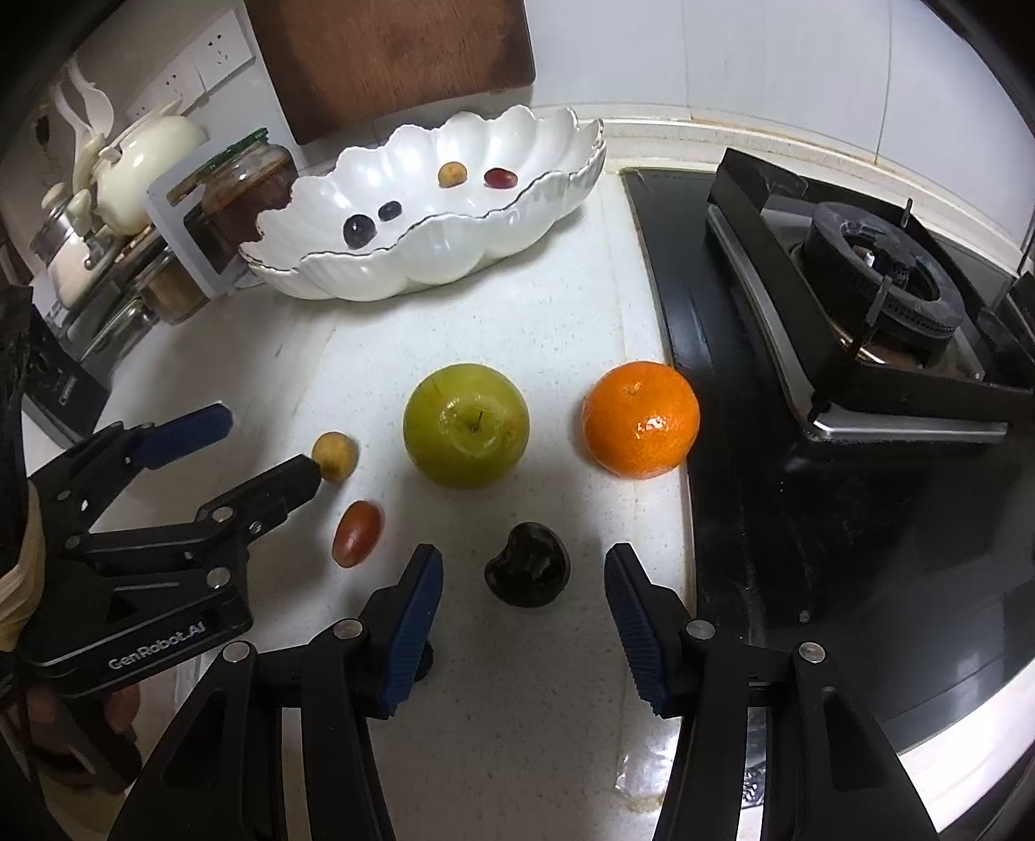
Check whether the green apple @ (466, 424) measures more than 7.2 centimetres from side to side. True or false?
False.
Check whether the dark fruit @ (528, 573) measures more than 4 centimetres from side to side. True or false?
False.
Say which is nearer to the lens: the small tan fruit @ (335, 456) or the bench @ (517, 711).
The bench.
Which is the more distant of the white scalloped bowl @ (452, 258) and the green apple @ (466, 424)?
The white scalloped bowl.
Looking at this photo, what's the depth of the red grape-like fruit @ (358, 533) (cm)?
15.1 centimetres.
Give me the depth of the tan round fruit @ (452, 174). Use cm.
30.3 centimetres.
